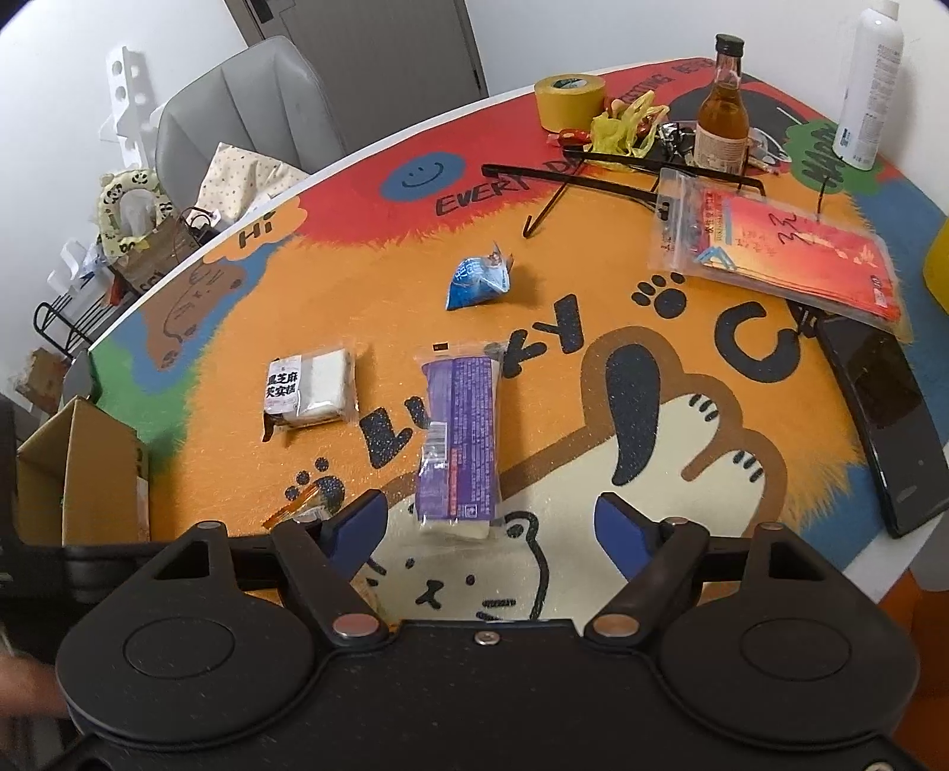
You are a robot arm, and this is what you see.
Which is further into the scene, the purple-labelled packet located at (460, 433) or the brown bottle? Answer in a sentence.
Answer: Between the purple-labelled packet located at (460, 433) and the brown bottle, the greater distance from the camera belongs to the brown bottle.
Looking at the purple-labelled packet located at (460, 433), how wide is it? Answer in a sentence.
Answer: The real-world width of the purple-labelled packet located at (460, 433) is close to 40 millimeters.
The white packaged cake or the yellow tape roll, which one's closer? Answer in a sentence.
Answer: Comparing the yellow tape roll with the white packaged cake, the nearer to the camera is the white packaged cake.
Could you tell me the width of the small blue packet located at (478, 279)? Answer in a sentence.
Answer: Edge to edge, the small blue packet located at (478, 279) spans 36 millimeters.
